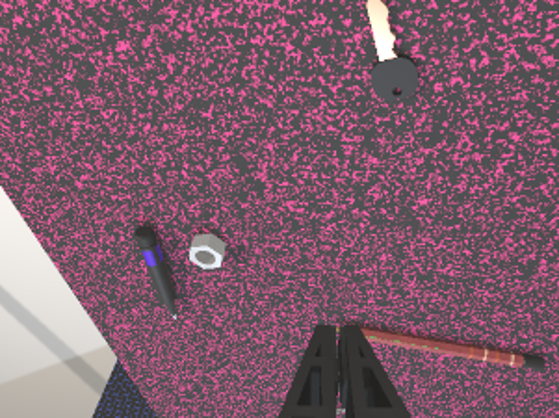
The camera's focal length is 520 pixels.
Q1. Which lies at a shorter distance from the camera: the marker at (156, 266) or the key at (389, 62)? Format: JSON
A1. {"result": "key"}

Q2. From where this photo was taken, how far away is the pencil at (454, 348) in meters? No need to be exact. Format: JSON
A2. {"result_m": 0.33}

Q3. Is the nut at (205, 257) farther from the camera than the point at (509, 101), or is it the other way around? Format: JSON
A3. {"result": "nut at (205, 257)"}

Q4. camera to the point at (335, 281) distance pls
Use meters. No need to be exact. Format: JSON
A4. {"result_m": 0.32}

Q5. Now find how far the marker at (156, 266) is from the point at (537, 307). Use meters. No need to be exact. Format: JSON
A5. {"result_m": 0.23}

